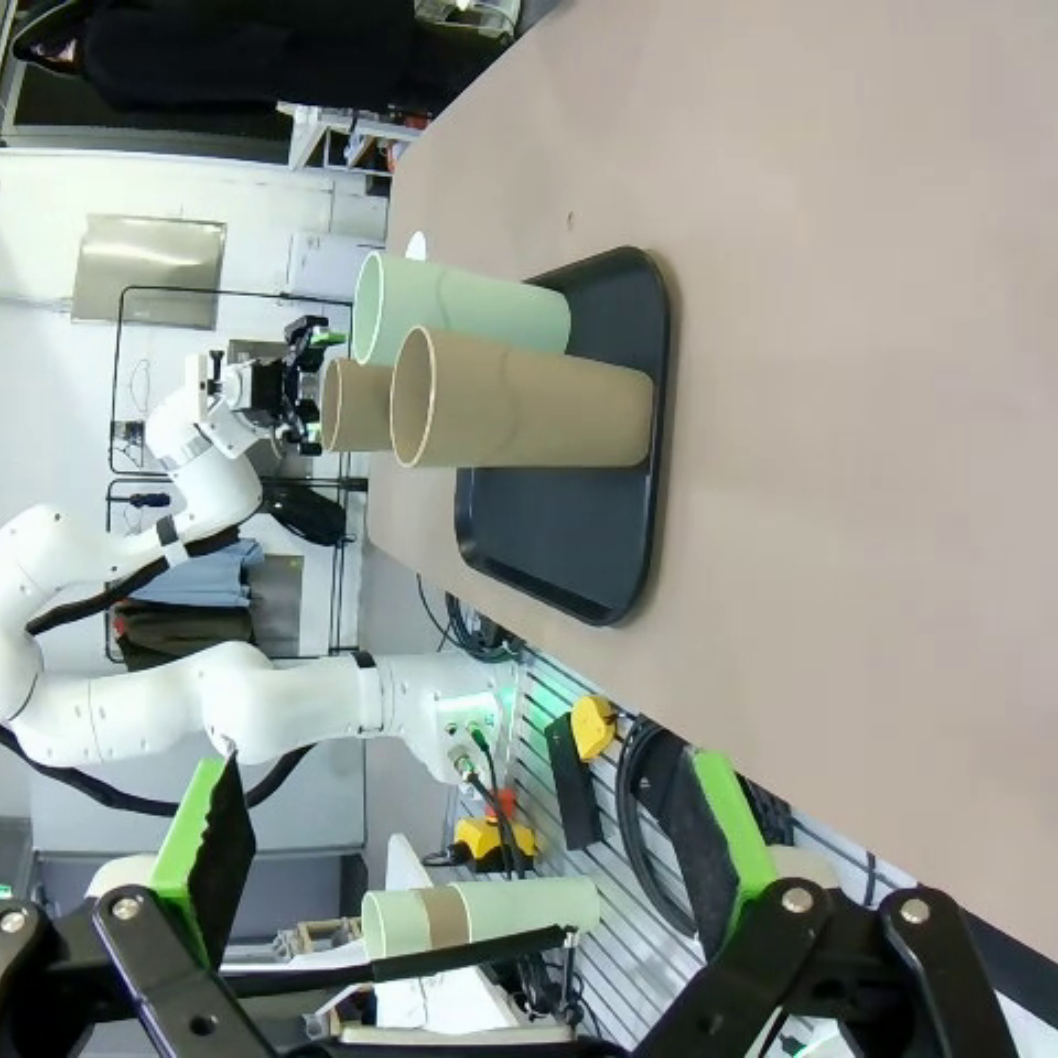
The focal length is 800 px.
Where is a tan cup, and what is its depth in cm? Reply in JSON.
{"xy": [477, 402], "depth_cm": 44.0}
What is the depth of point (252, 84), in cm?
203.6
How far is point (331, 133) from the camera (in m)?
3.207
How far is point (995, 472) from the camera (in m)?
0.268
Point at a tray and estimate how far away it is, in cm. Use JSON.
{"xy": [556, 534], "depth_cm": 62.5}
